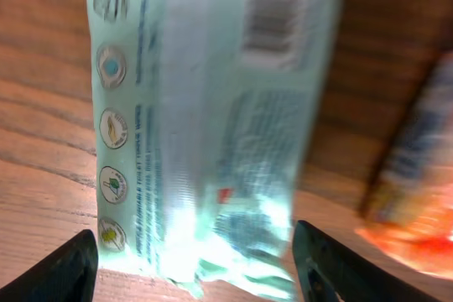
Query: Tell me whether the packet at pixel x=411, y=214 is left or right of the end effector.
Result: right
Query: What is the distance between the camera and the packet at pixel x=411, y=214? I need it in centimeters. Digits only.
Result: 9.2
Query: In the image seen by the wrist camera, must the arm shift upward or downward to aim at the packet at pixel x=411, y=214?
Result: up
